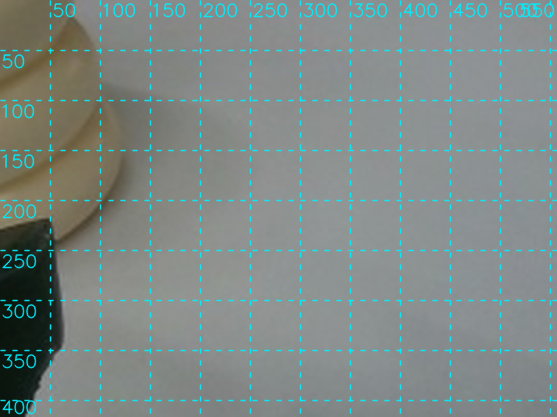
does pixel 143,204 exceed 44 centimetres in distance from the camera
nope

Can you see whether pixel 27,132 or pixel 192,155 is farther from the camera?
pixel 192,155

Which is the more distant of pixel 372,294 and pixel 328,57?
pixel 328,57

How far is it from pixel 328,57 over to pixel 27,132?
16.9 centimetres

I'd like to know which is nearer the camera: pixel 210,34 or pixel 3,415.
pixel 3,415

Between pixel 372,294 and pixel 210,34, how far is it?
20.1 centimetres

